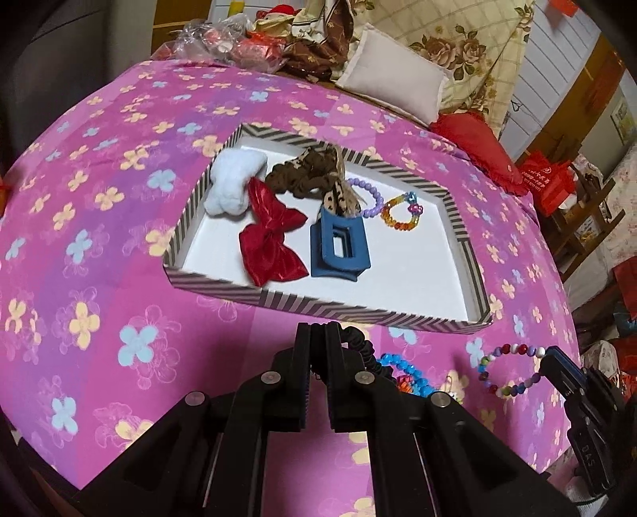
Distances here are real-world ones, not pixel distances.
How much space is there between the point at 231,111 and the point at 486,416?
0.60 m

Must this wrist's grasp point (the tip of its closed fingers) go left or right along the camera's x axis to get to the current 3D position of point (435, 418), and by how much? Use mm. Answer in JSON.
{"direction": "right", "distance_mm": 35}

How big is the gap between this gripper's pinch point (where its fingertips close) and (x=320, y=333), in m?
0.01

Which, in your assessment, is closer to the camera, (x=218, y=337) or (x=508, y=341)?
(x=218, y=337)

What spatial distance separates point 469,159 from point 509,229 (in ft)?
0.94

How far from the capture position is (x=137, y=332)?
15.3 centimetres

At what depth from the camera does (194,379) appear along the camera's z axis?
153 millimetres

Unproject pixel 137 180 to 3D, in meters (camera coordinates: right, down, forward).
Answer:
(-0.221, -0.105, 0.224)

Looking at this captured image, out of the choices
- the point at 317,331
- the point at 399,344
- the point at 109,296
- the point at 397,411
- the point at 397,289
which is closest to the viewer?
the point at 397,411

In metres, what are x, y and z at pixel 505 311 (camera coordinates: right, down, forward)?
(0.293, 0.069, 0.300)

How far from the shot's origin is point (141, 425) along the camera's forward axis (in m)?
0.12

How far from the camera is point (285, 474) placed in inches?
5.25

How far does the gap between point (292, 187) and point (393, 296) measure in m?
0.16

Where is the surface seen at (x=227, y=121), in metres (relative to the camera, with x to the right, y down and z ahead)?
(-0.152, -0.243, 0.334)

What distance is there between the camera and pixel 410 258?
0.28 meters

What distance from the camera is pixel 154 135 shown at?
0.27 m

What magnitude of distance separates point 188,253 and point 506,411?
1.374 feet

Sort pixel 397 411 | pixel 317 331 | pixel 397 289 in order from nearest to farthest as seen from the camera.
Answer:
pixel 397 411 < pixel 317 331 < pixel 397 289

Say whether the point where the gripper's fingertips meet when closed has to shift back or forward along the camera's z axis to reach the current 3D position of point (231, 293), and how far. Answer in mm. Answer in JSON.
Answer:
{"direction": "forward", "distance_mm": 46}

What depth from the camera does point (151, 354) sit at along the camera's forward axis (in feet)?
0.49

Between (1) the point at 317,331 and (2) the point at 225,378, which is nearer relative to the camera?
(1) the point at 317,331

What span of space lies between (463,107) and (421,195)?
33.42 inches

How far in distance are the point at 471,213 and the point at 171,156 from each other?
527mm

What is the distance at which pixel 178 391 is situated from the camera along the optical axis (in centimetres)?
14.4

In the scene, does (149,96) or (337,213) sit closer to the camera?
(337,213)

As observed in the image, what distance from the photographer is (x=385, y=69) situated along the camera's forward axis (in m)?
0.66

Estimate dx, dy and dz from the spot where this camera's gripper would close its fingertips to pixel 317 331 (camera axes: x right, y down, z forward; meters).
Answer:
(0.000, -0.003, -0.013)
